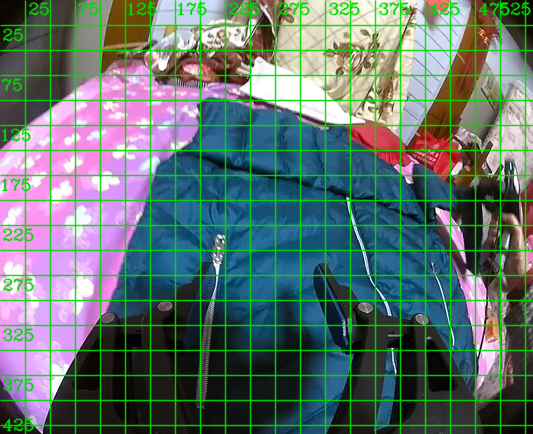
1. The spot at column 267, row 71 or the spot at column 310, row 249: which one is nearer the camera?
The spot at column 310, row 249.
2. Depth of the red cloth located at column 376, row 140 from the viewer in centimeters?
About 58.2cm.
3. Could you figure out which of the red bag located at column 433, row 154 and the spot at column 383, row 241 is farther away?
The red bag located at column 433, row 154.
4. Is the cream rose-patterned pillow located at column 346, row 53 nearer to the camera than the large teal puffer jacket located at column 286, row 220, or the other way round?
The large teal puffer jacket.
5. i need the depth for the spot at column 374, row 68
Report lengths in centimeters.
About 71.9cm.
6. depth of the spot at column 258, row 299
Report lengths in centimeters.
About 15.8cm.
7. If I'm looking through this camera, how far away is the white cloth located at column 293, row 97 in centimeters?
About 57.9cm.
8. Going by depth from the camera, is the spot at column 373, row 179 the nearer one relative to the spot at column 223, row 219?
No.
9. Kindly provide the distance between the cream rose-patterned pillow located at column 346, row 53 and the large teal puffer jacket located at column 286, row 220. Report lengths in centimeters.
About 96.2cm.
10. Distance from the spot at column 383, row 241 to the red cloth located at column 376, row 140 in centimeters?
About 48.9cm.
